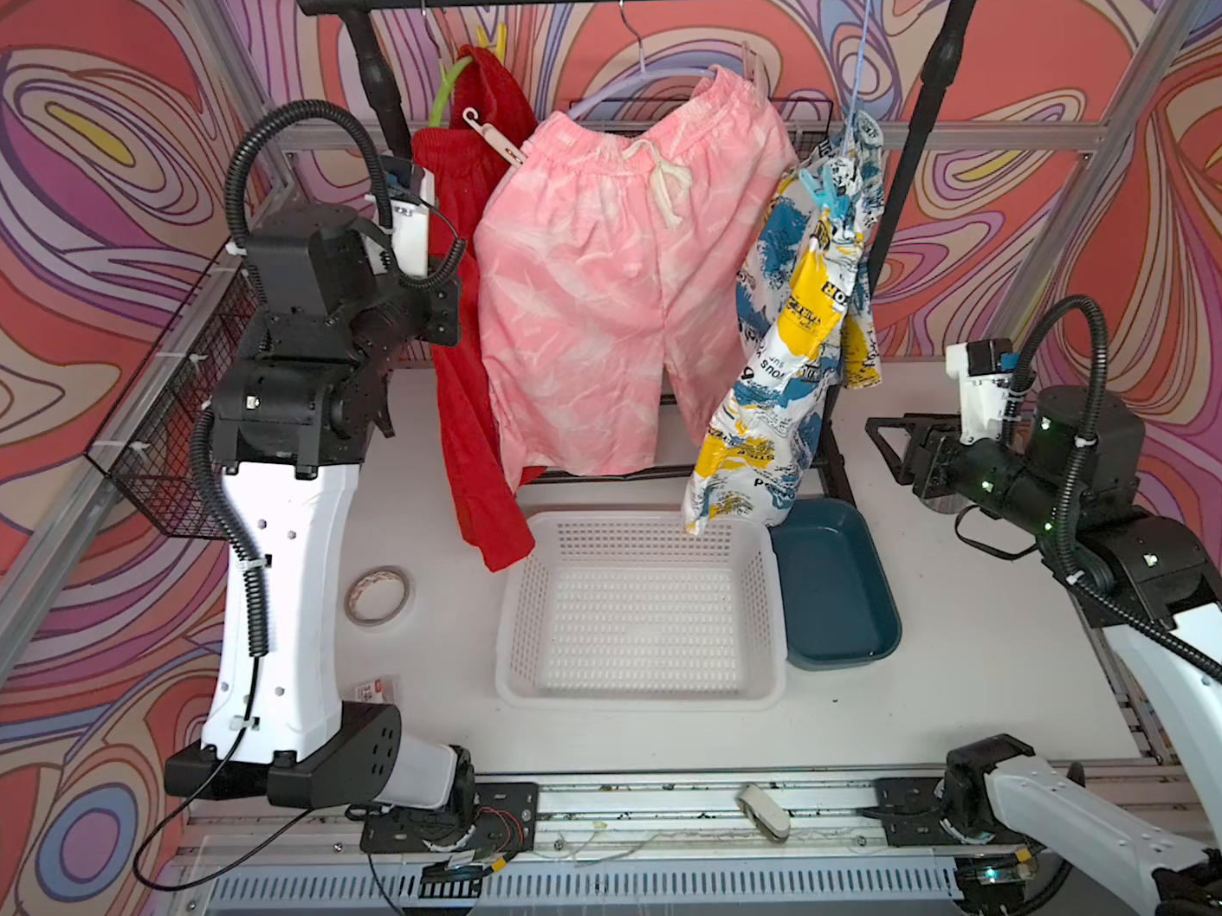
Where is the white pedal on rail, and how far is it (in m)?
(750, 800), 0.745 m
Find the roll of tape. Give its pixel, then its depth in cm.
(382, 597), 92.4 cm
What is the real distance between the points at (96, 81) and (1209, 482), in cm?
129.4
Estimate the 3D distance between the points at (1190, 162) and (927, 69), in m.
0.414
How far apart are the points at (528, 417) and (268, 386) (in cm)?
46.0
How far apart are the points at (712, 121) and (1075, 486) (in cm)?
50.2
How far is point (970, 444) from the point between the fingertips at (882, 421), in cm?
11.0
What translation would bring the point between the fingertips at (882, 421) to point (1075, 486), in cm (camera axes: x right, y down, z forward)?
6.5, 4.8, -20.5
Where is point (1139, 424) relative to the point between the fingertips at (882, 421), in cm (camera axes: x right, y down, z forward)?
10.3, 0.4, -21.6
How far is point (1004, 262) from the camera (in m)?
1.103
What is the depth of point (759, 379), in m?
0.618
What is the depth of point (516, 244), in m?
0.637
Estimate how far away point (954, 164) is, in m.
0.976
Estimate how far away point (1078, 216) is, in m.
0.993
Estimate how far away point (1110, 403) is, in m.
0.465
